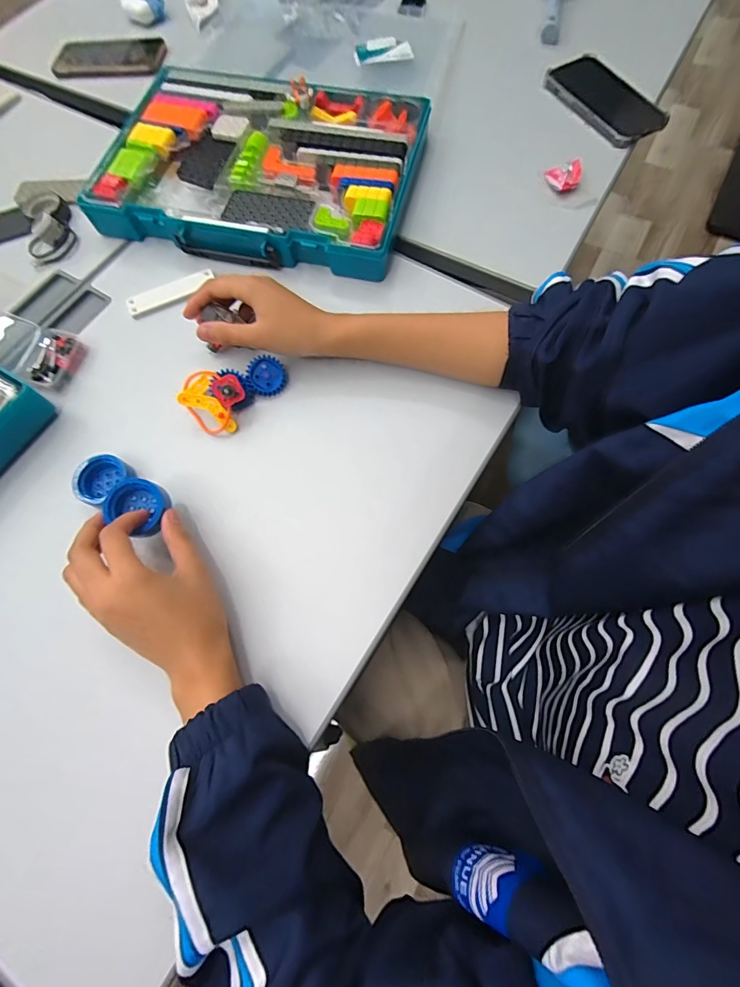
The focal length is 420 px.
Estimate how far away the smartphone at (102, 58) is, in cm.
61.5
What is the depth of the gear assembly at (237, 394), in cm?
40.6
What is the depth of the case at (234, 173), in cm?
49.9
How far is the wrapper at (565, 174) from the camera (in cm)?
49.8
